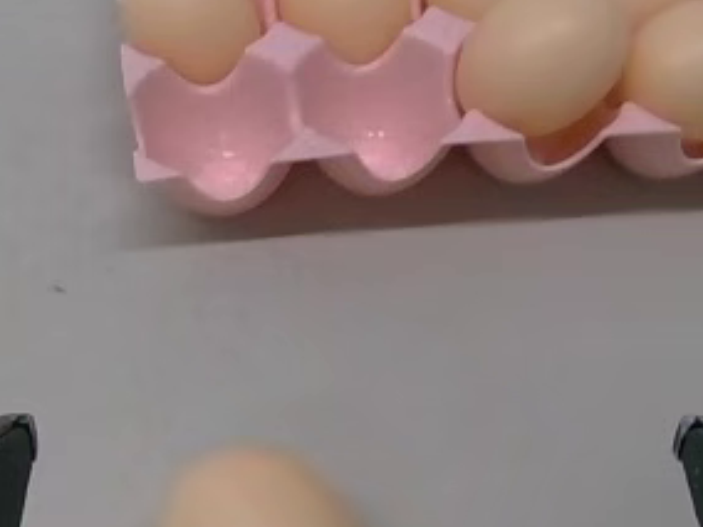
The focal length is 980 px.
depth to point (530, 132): 268 millimeters
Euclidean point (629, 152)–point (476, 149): 44 millimeters
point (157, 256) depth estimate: 266 millimeters
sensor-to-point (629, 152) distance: 283 millimeters
